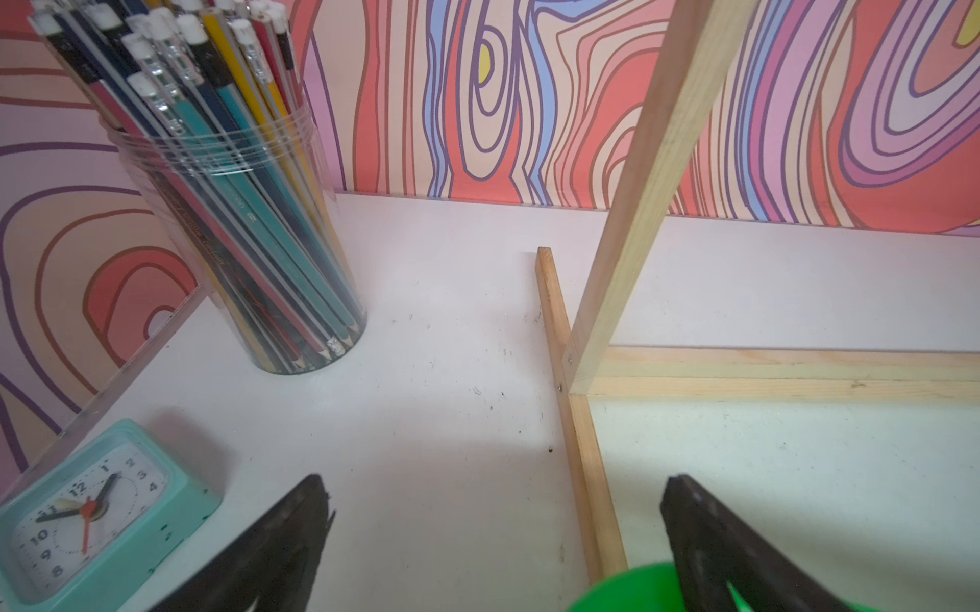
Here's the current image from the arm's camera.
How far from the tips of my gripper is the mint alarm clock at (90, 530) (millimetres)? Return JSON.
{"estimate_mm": 186}
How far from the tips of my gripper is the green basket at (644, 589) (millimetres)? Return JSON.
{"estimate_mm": 45}
